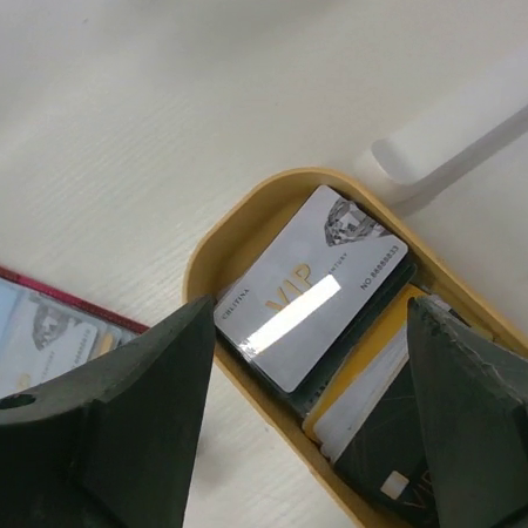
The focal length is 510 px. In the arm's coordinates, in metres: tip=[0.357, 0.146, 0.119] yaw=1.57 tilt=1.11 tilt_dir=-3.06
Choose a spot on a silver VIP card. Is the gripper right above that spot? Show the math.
Silver VIP card: pixel (286, 308)
Where the gripper would land: (340, 323)
Offset right in the picture: about -0.024 m
Offset up in the picture: about 0.008 m
Picture right, in the arm's axes = (cos(yaw), sin(yaw)) = (cos(1.57), sin(1.57)) = (0.001, 1.000)
Picture up, in the arm's axes = (-sin(yaw), cos(yaw)) = (-1.000, 0.001)
Move = offset right * picture right + offset up * picture up = -0.024 * (0.001, 1.000) + 0.008 * (-1.000, 0.001) = (-0.008, -0.024) m
New position = tip + move = (0.357, 0.146) + (-0.008, -0.024) = (0.349, 0.122) m
Length of the move = sqrt((-0.008)^2 + (-0.024)^2) = 0.025 m
Lined up (within 0.02 m)? 0.025 >= 0.02, so no
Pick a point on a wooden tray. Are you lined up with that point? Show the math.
Wooden tray: pixel (231, 245)
Where the gripper would land: (340, 323)
Offset right in the picture: about -0.054 m
Offset up in the picture: about 0.039 m
Picture right, in the arm's axes = (cos(yaw), sin(yaw)) = (cos(1.57), sin(1.57)) = (0.001, 1.000)
Picture up, in the arm's axes = (-sin(yaw), cos(yaw)) = (-1.000, 0.001)
Move = offset right * picture right + offset up * picture up = -0.054 * (0.001, 1.000) + 0.039 * (-1.000, 0.001) = (-0.039, -0.054) m
New position = tip + move = (0.357, 0.146) + (-0.039, -0.054) = (0.318, 0.092) m
Length of the move = sqrt((-0.039)^2 + (-0.054)^2) = 0.067 m
Lined up (within 0.02 m)? 0.067 >= 0.02, so no
